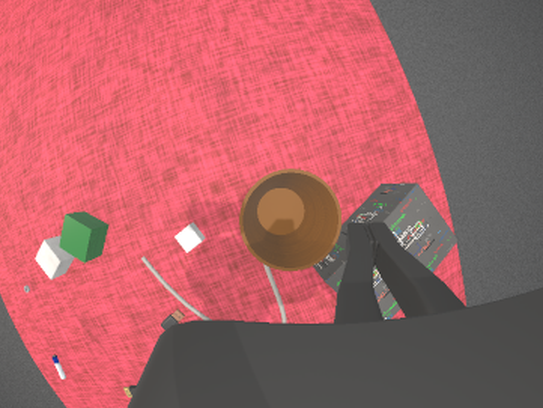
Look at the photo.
I need the approach-axis distance from the fingertips to the block at pixel <83, 235>. In centimeters, please.

It's 7.7 centimetres.

How far is the cube at pixel <190, 237> from the end effector fingertips (centimeters)?

It's 20.8 centimetres.

Under 8 centimetres from my fingertips to the cup? Write 1 for yes and 0 for no.

0

